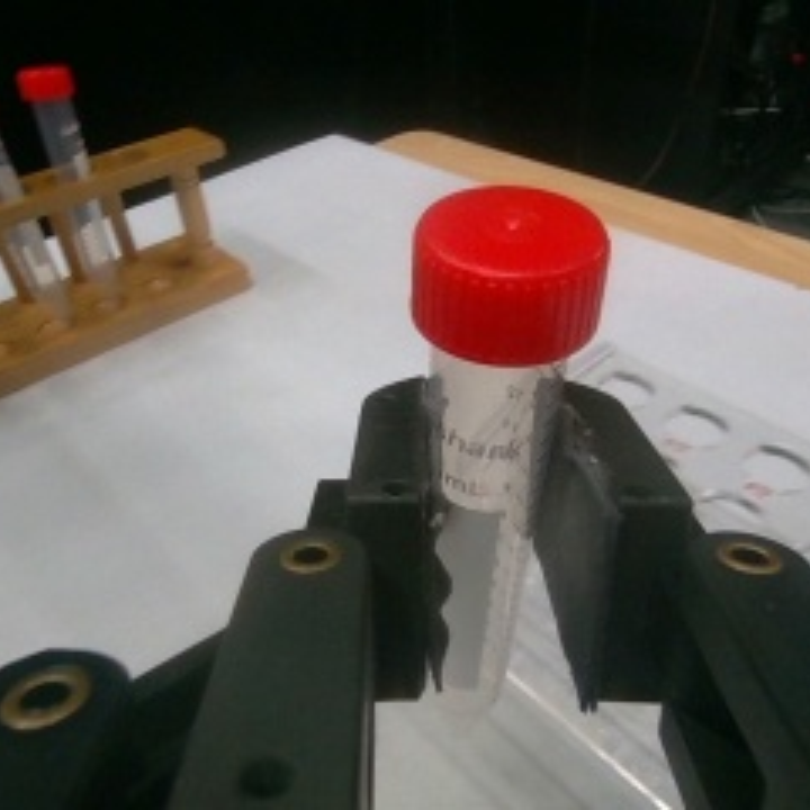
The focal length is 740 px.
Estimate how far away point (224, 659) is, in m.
0.057
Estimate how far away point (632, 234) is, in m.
0.450
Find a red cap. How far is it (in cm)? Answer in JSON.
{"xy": [511, 275], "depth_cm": 5.8}
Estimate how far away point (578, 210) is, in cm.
6.6
